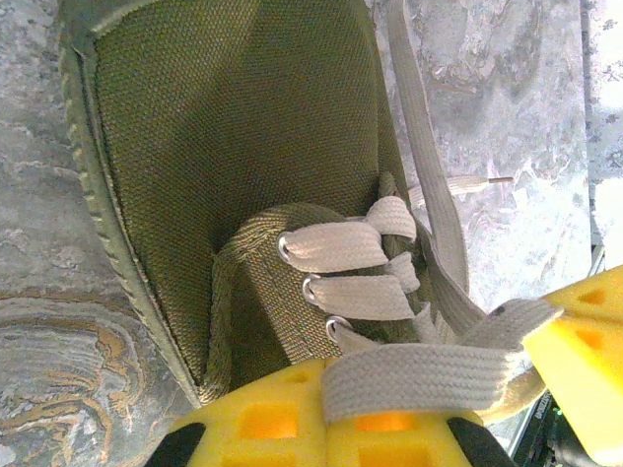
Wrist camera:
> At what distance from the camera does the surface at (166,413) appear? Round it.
Approx. 5 in
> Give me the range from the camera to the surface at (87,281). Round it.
Approx. 4 in
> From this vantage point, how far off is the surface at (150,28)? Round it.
Approx. 3 in
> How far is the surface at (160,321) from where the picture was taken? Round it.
Approx. 3 in
